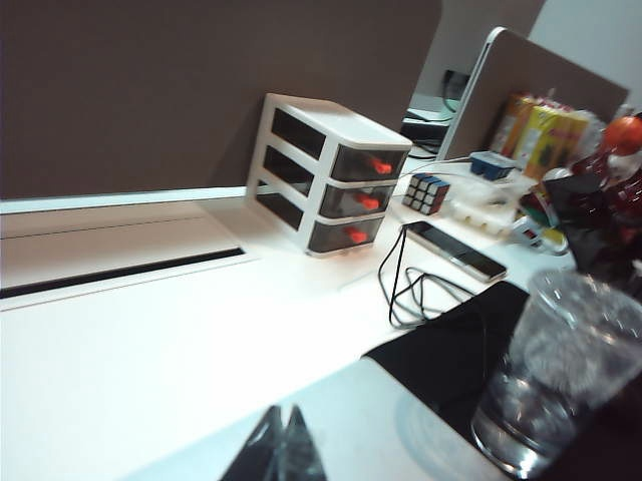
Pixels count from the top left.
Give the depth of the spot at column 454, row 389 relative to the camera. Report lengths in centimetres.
41.7 cm
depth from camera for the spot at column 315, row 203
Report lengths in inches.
21.6 in
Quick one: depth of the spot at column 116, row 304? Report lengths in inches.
15.7 in
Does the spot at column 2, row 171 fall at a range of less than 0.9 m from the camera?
yes
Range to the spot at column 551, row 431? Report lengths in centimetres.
33.8 cm
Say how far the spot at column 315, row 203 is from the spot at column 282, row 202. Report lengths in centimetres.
7.1 cm
